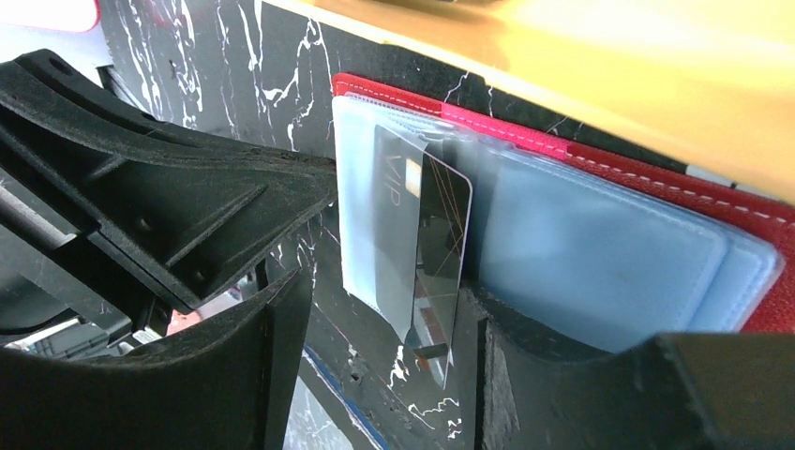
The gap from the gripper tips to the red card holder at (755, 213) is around 11 centimetres.
